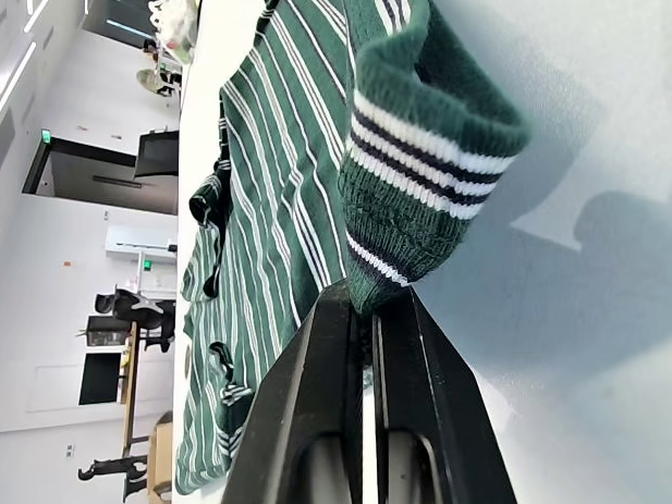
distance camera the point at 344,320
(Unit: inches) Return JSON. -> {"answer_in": 2.6}
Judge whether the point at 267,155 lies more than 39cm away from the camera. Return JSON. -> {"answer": false}
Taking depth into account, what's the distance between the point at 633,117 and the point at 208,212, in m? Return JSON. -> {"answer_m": 0.354}
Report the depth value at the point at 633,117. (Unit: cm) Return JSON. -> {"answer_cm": 7.6}
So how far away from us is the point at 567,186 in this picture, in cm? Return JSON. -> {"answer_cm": 8.3}
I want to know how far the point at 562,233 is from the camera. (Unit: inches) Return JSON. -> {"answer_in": 3.3}
